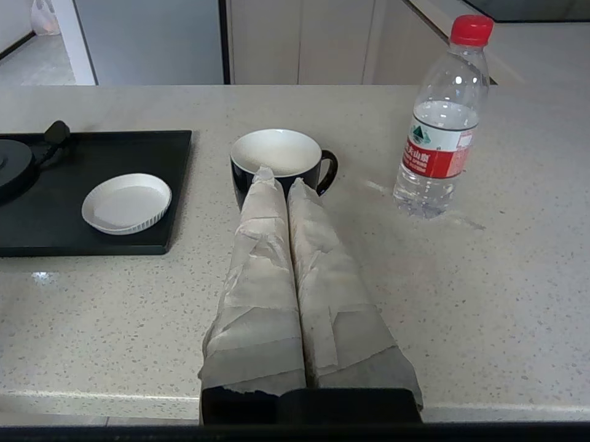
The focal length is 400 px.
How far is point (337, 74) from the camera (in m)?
1.830
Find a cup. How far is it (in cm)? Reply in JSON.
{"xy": [281, 149], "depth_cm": 42.4}
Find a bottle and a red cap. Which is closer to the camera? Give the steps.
Bottle: at (453, 93), depth: about 35.9 cm
Red cap: at (472, 28), depth: about 32.6 cm
Depths: 32.6 < 35.9
Closer: red cap
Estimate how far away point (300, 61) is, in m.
1.805
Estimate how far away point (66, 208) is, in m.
0.472
